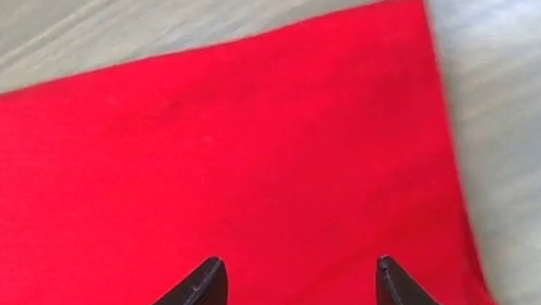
lateral move to align with the red cloth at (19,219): 136 mm to the left
the red cloth forward offset from the gripper tips along the approach axis: 86 mm
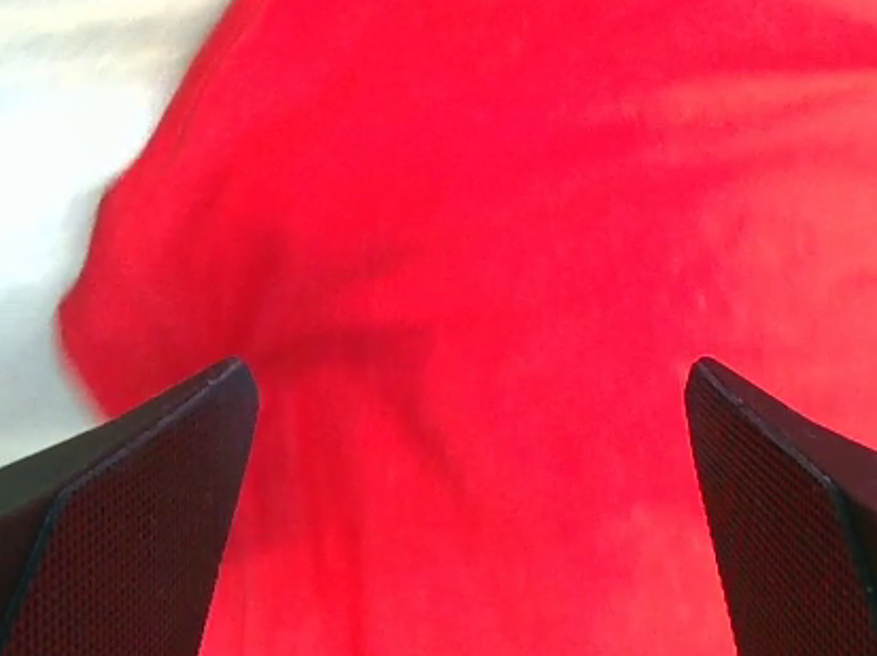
lateral move to align with the red cloth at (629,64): 38 mm to the right
the red cloth forward offset from the gripper tips along the approach axis: 89 mm
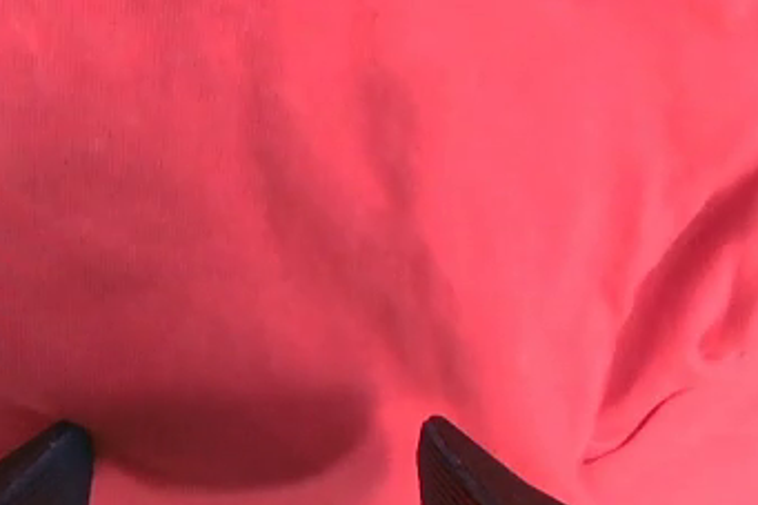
the red cloth at (241,127) forward offset from the gripper tips along the approach axis: 32 mm
